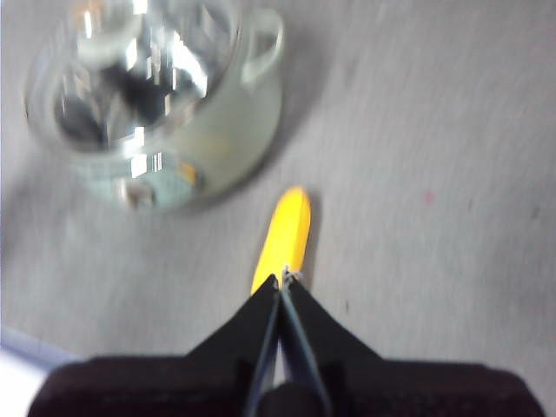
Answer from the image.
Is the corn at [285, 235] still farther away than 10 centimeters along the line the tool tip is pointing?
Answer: Yes.
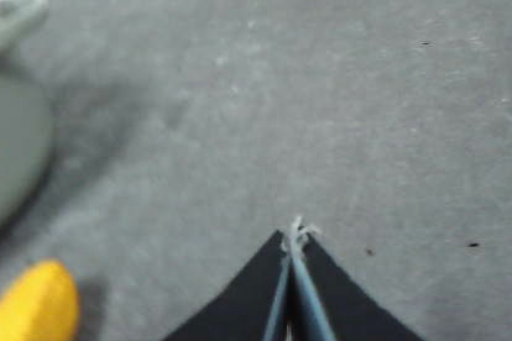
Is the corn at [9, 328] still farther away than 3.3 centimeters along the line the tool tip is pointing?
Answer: Yes.
